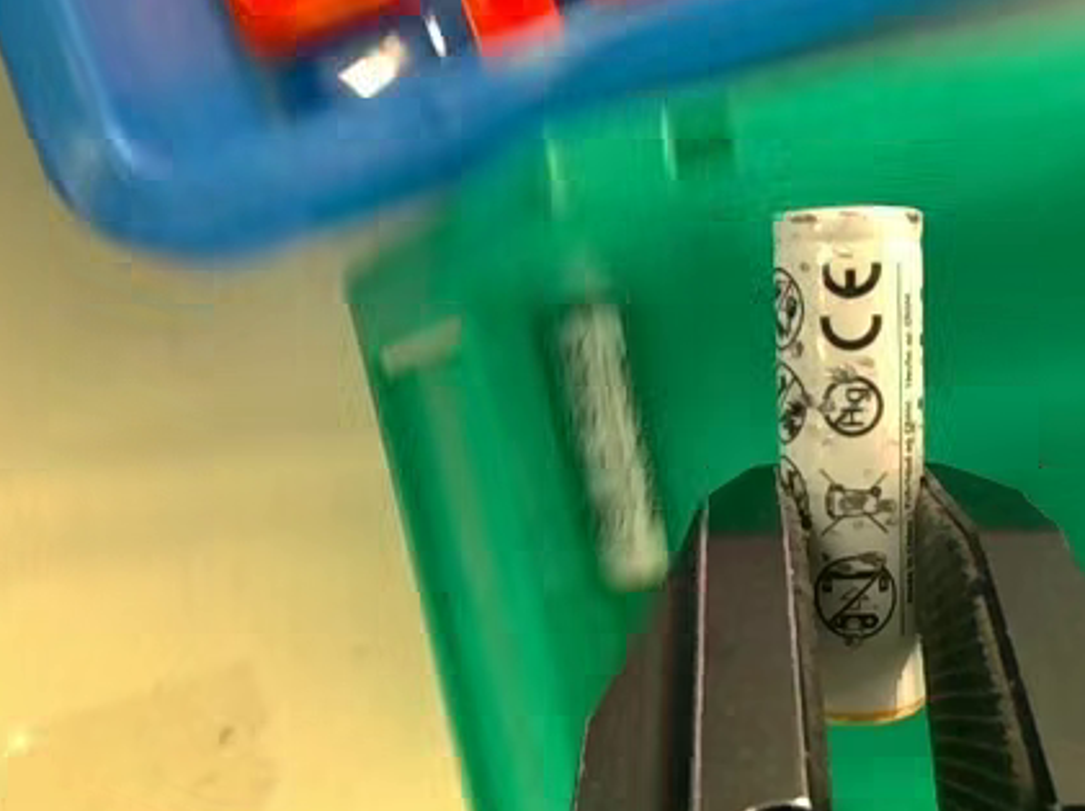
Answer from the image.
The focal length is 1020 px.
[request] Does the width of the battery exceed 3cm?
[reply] no
